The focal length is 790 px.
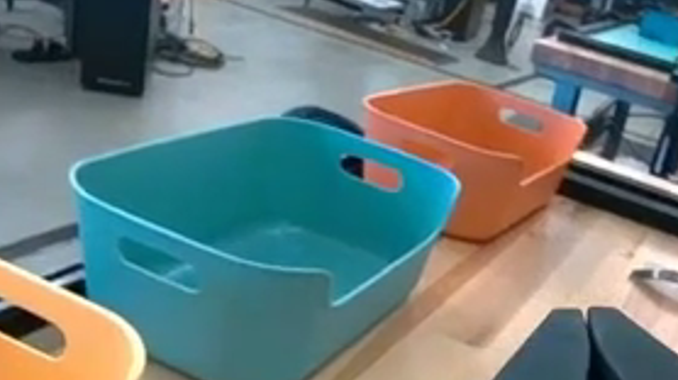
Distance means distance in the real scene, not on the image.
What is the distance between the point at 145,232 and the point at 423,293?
205 millimetres

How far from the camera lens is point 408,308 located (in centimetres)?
50.2

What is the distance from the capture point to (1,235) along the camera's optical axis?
92.06 inches

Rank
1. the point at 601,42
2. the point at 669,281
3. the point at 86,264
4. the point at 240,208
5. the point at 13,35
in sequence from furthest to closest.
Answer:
the point at 13,35
the point at 601,42
the point at 669,281
the point at 240,208
the point at 86,264

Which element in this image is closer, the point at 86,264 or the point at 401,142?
the point at 86,264

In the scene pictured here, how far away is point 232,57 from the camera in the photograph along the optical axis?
4512 millimetres

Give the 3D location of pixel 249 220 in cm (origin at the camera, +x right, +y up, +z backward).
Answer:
(-5.6, -2.1, -55.2)

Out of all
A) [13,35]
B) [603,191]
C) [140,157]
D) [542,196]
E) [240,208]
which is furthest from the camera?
[13,35]

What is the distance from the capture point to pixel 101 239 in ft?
1.319

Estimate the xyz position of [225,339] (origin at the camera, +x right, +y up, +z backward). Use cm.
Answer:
(-5.1, -7.0, -38.9)

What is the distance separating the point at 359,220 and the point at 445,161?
0.086 meters

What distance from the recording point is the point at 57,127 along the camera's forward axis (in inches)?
123.80

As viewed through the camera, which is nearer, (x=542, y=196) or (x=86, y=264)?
(x=86, y=264)

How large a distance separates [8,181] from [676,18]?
202.3 cm

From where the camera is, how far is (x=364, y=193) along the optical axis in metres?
0.552

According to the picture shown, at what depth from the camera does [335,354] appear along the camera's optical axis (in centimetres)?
43.2

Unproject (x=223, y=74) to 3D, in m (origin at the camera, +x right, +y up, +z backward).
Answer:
(-0.550, 0.579, -4.207)

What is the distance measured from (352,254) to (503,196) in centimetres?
12.9

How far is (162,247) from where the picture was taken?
1.252ft

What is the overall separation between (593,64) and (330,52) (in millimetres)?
3425

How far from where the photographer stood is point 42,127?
312.1 centimetres

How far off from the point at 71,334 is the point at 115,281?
0.376 feet

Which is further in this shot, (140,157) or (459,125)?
(459,125)
